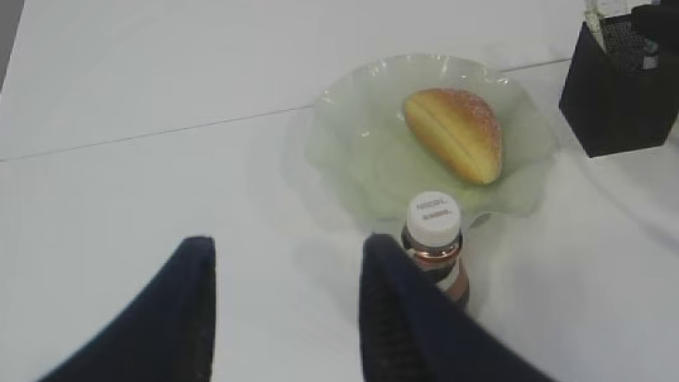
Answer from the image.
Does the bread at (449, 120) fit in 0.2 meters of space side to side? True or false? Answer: true
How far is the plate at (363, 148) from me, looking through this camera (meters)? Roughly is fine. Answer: 0.62 meters
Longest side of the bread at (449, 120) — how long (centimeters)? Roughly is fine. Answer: 10 centimeters
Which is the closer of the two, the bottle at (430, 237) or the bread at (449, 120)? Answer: the bottle
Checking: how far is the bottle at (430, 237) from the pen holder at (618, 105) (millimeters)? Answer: 271 millimeters
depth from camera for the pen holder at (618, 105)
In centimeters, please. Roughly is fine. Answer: 54 centimeters
